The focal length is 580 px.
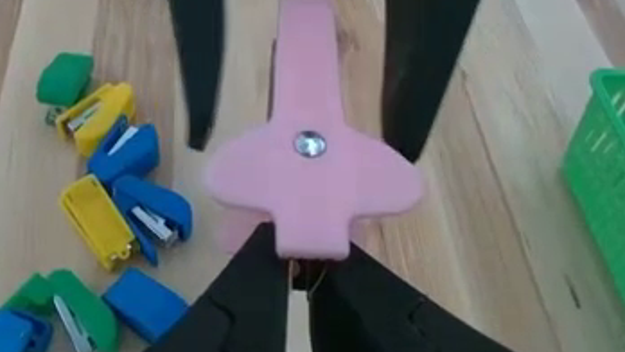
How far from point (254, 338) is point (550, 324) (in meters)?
0.240

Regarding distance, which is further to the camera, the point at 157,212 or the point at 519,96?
the point at 519,96

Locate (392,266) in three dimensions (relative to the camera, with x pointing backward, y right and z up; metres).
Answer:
(-0.274, 0.035, -0.041)

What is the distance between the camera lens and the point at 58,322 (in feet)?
0.743

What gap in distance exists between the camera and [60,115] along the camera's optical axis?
27.1 cm

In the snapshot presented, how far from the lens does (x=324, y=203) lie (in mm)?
87

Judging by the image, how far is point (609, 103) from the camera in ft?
0.898

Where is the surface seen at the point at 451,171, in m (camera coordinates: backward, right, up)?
(-0.310, 0.070, 0.003)

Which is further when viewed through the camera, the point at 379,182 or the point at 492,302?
the point at 492,302

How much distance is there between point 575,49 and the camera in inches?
14.90

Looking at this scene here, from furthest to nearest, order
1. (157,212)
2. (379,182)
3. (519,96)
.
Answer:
(519,96)
(157,212)
(379,182)

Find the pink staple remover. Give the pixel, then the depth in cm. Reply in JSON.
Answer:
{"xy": [306, 164], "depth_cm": 9.0}

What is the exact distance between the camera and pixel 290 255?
0.085 meters

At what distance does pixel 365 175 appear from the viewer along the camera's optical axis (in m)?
0.091

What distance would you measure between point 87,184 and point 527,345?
0.200 m

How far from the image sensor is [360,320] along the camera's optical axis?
73 mm

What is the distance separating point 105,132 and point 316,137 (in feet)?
0.655

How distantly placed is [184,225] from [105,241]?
0.110ft
